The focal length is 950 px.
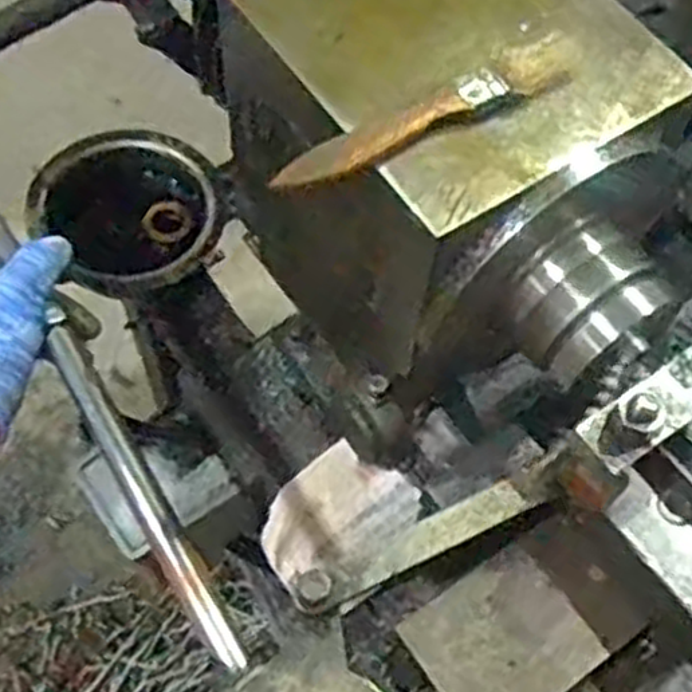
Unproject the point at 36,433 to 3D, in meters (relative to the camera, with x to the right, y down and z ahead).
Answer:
(-0.468, 0.133, 1.464)

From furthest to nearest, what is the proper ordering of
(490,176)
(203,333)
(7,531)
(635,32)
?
(7,531) → (203,333) → (635,32) → (490,176)

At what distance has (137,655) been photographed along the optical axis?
1.236 meters

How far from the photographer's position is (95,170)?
0.693m

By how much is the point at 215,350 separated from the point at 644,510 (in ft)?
1.218

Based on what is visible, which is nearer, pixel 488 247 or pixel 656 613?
pixel 488 247

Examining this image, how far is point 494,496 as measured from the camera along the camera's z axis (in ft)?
1.489

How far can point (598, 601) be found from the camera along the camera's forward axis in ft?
1.476

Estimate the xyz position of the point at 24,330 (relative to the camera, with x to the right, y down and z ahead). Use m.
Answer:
(-0.171, -0.008, 0.516)

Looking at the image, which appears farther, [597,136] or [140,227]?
[140,227]

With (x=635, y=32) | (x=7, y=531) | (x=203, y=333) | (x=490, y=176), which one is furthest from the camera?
(x=7, y=531)

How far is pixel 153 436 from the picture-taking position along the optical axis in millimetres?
699

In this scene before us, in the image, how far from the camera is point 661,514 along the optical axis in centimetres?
42.9

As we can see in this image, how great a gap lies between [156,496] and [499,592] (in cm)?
17.3

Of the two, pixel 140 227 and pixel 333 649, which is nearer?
pixel 333 649

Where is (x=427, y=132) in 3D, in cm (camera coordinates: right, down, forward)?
(3.4, -9.0, 40.1)

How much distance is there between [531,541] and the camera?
1.519ft

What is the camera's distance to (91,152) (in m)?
0.693

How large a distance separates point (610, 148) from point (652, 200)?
10.96 inches

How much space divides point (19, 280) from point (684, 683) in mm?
397

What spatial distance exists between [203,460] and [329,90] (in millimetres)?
347

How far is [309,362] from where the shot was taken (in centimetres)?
68.1

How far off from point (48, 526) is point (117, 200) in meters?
0.774
